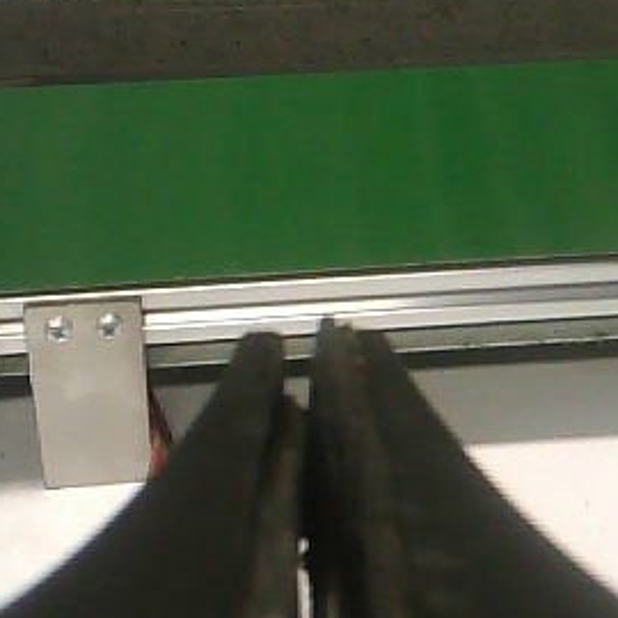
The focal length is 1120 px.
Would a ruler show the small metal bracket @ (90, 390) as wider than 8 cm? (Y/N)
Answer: N
